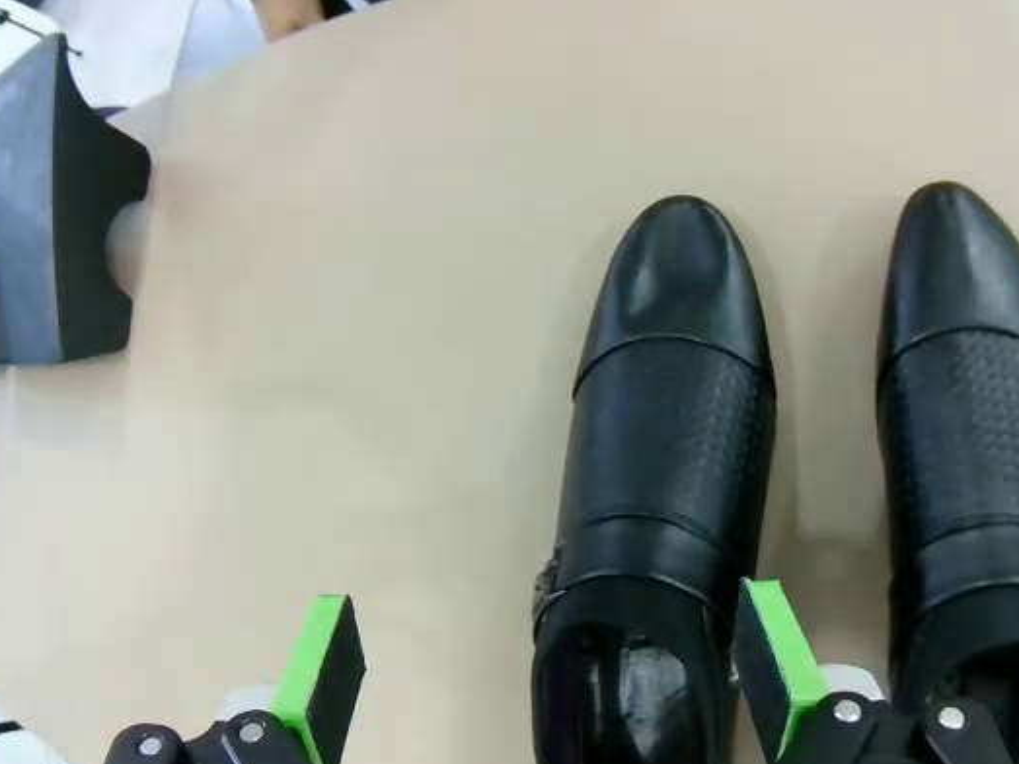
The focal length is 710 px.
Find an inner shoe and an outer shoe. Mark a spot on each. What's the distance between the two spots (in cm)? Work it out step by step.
Inner shoe: at (663, 486), depth ≈ 23.4 cm
Outer shoe: at (984, 468), depth ≈ 19.4 cm
Gap across the image ≈ 10.0 cm
Depth gap = 23.4 − 19.4 = 4.0 cm
Distance = √(gap across the image² + depth gap²) = √(10.0² + 4.0²) = 10.8 cm
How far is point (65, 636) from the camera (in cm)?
49.4
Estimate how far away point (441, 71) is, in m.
0.38
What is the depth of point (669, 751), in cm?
21.2
